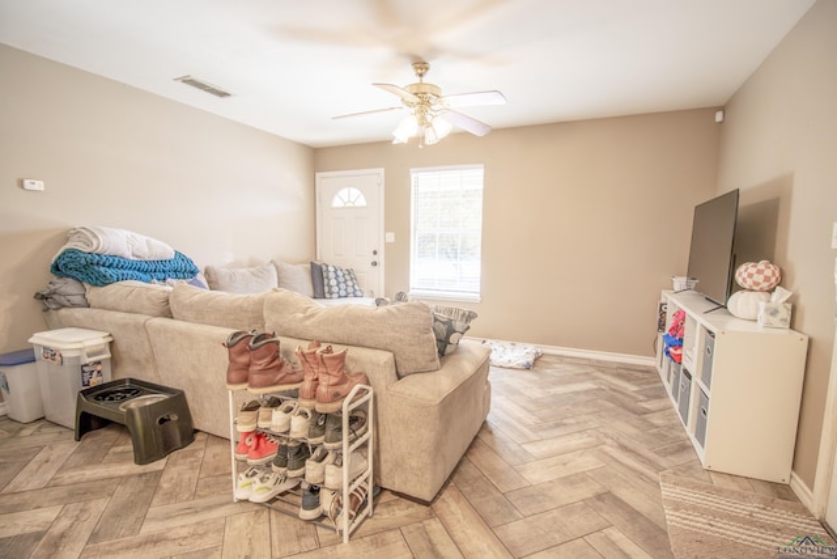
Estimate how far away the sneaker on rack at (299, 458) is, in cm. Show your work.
Opposite edges: (301, 443), (296, 477)
True span: about 15.2 cm
Span in pixels = sqrt((301 - 296)^2 + (477 - 443)^2) = 34 px
Focal length: about 380 px
Distance from the camera = focal length * true span / span in pixels = 380 * 15.2 / 34 = 169.9 cm
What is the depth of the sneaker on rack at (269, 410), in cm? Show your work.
Opposite edges: (274, 396), (258, 428)
True span: about 16.0 cm
Span in pixels = sqrt((274 - 258)^2 + (428 - 396)^2) = 36 px
Distance from the camera = focal length * true span / span in pixels = 380 * 16.0 / 36 = 168.9 cm
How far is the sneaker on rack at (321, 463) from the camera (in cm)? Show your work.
Opposite edges: (325, 449), (309, 484)
True span: about 16.3 cm
Span in pixels = sqrt((325 - 309)^2 + (484 - 449)^2) = 38 px
Distance from the camera = focal length * true span / span in pixels = 380 * 16.3 / 38 = 163.0 cm
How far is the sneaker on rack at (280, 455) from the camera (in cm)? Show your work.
Opposite edges: (283, 443), (277, 471)
True span: about 13.0 cm
Span in pixels = sqrt((283 - 277)^2 + (471 - 443)^2) = 29 px
Distance from the camera = focal length * true span / span in pixels = 380 * 13.0 / 29 = 170.3 cm
